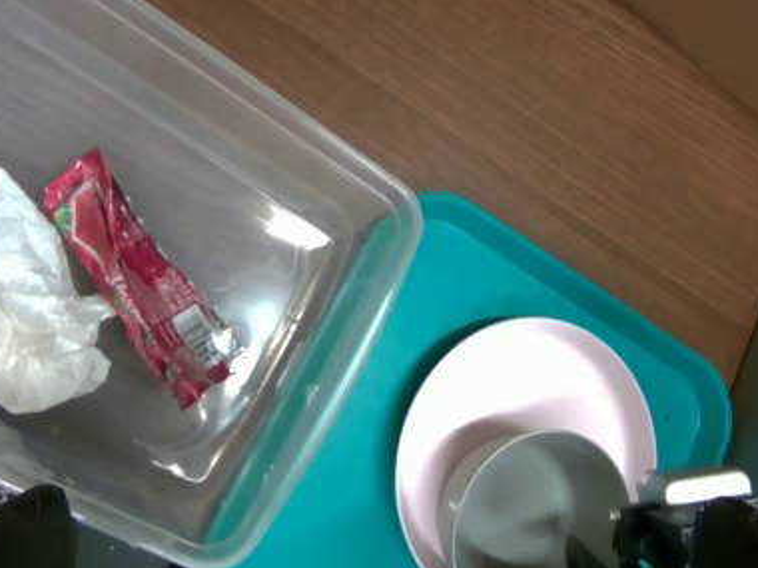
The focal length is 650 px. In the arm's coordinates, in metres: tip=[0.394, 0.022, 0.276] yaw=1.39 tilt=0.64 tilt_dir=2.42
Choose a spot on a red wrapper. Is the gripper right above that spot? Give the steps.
Red wrapper: at (188, 347)
Going straight down, the gripper lands at: (203, 393)
Gap right in the image ~ -0.012 m
Gap up in the image ~ 0.025 m
Image right, in the arm's axes = (cos(yaw), sin(yaw)) = (cos(1.39), sin(1.39)) = (0.180, 0.984)
Image up, in the arm's axes = (-sin(yaw), cos(yaw)) = (-0.984, 0.180)
Move = gap right * image right + gap up * image up = -0.012 * (0.180, 0.984) + 0.025 * (-0.984, 0.180) = (-0.027, -0.007) m
New position = tip + move = (0.394, 0.022) + (-0.027, -0.007) = (0.367, 0.015) m
Length of the move = sqrt((-0.027)**2 + (-0.007)**2) = 0.028 m
Lined up (within 0.02 m)? 0.028 >= 0.02, so no
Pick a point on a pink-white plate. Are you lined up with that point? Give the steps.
Pink-white plate: at (529, 379)
Going straight down, the gripper lands at: (203, 393)
Gap right in the image ~ 0.203 m
Gap up in the image ~ 0.007 m
Image right, in the arm's axes = (cos(yaw), sin(yaw)) = (cos(1.39), sin(1.39)) = (0.180, 0.984)
Image up, in the arm's axes = (-sin(yaw), cos(yaw)) = (-0.984, 0.180)
Move = gap right * image right + gap up * image up = 0.203 * (0.180, 0.984) + 0.007 * (-0.984, 0.180) = (0.030, 0.201) m
New position = tip + move = (0.394, 0.022) + (0.030, 0.201) = (0.424, 0.223) m
Length of the move = sqrt(0.030**2 + 0.201**2) = 0.203 m
Lined up (within 0.02 m)? 0.203 >= 0.02, so no
